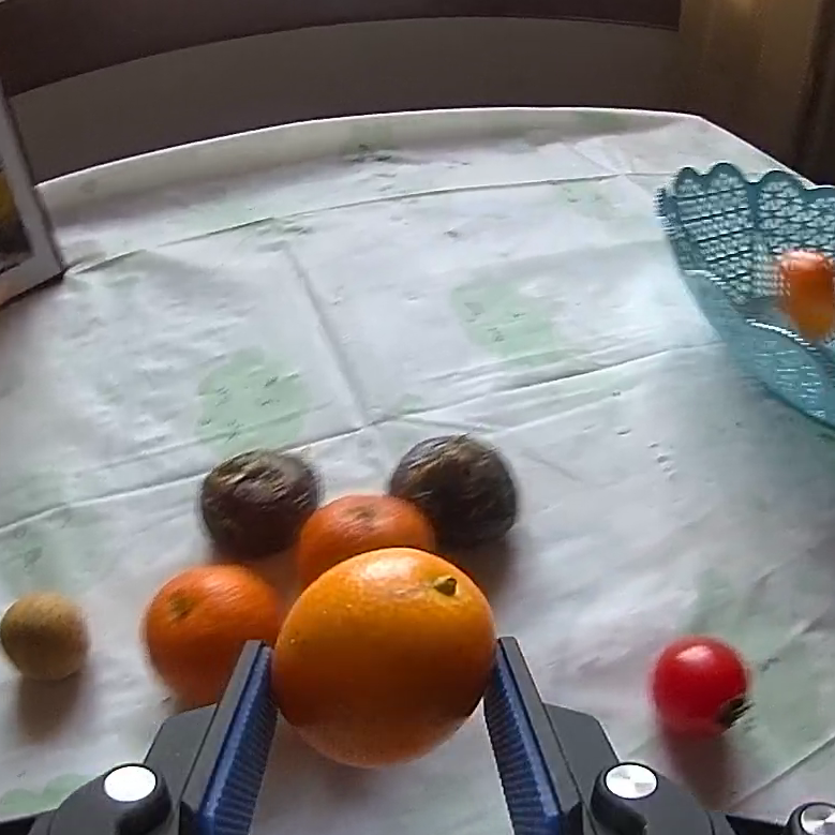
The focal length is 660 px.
A crop window is centered on the large orange @ x=385, y=656. To re-center it on the red tomato @ x=699, y=683, which way should it slide, left or right?
Answer: right
If the photo were rotated 180 degrees, which side of the red tomato @ x=699, y=683 would the large orange @ x=385, y=656 be on, left or right?
Answer: right
If this scene were split into depth-ordered layers for compositing, would the layer for the large orange @ x=385, y=656 sit above the layer for the red tomato @ x=699, y=683?
Answer: yes
